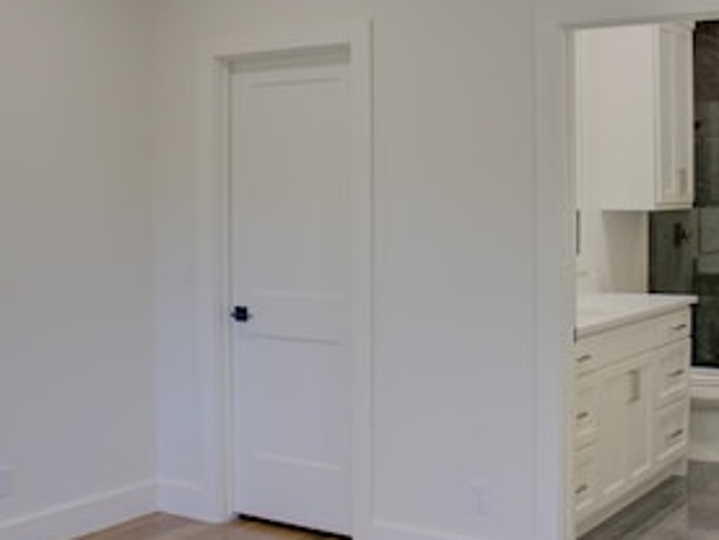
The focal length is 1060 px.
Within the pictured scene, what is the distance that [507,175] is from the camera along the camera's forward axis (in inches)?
154

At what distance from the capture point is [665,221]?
643 centimetres

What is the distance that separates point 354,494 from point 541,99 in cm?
176

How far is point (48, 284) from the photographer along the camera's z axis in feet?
14.6

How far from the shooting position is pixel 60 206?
450 cm

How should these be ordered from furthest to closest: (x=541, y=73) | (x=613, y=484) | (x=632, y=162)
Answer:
(x=632, y=162) → (x=613, y=484) → (x=541, y=73)

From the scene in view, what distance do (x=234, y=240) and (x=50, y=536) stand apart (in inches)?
57.9

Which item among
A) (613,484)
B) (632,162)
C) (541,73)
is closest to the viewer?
(541,73)

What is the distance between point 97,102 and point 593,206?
108 inches

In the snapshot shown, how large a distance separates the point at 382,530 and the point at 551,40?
6.63 ft

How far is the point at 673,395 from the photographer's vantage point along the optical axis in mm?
5453

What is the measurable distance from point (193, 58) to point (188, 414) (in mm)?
1618

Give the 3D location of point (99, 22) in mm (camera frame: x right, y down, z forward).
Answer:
(-1146, -1097, 4622)

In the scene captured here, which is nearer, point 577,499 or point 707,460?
point 577,499

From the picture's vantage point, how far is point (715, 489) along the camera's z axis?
5.34 m

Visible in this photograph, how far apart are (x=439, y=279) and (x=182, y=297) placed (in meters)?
1.37

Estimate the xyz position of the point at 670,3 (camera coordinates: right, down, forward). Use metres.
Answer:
(1.05, -0.90, 3.55)

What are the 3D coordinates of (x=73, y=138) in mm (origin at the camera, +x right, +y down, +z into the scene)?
(-1230, -568, 4538)

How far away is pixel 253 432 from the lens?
480 centimetres

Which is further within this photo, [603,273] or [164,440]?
[603,273]

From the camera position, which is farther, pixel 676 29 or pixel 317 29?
pixel 676 29

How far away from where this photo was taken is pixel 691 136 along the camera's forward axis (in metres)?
6.16

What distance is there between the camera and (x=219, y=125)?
4.72 meters
